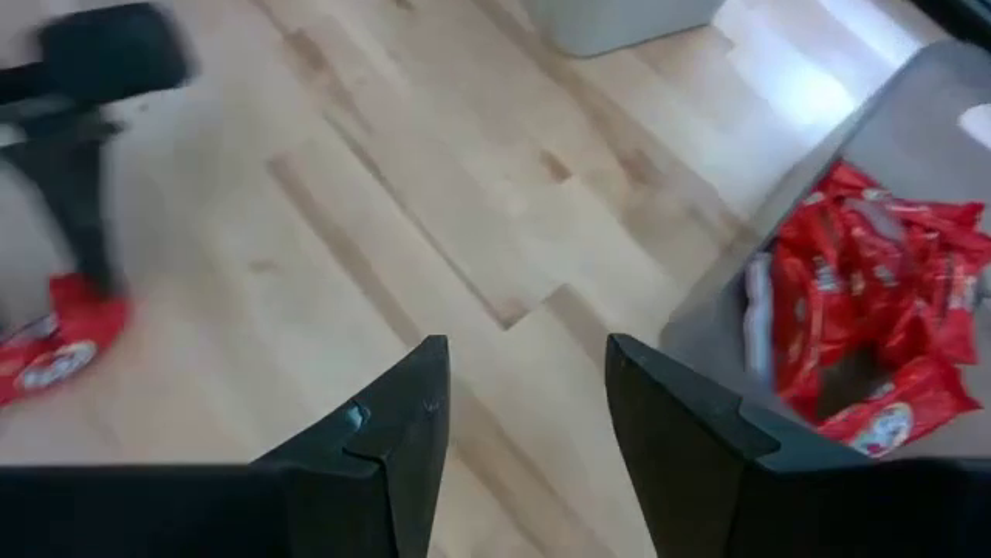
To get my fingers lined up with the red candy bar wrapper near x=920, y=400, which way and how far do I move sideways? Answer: 7.4 in right
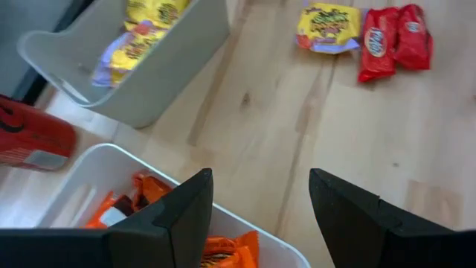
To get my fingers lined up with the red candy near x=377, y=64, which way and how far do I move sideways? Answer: 5.0 in right
